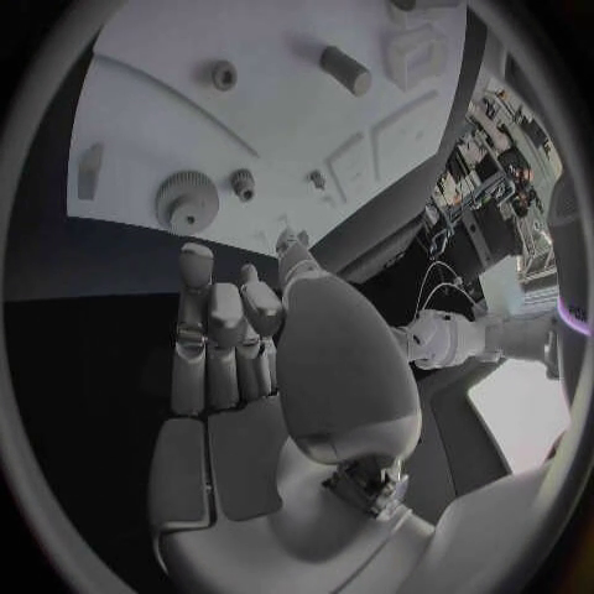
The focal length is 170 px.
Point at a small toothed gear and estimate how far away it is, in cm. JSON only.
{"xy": [186, 201], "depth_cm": 11.2}
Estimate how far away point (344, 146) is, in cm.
15.6
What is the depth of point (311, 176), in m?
0.184
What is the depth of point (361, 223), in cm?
39.4
